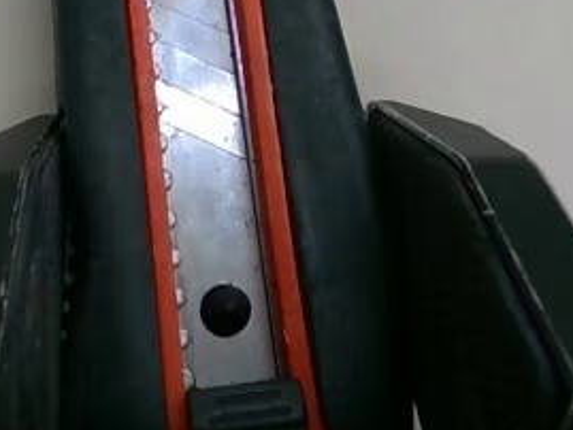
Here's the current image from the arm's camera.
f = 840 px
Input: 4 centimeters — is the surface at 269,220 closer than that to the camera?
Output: No.
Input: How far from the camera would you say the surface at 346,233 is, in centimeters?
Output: It's 8.2 centimeters away.
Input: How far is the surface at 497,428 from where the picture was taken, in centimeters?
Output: It's roughly 6.7 centimeters from the lens.
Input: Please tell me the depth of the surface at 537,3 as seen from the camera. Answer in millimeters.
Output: The surface at 537,3 sits about 115 millimeters away.
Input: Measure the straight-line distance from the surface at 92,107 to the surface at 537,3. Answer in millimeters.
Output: I'd say 65 millimeters.
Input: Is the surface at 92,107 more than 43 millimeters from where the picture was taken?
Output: Yes.
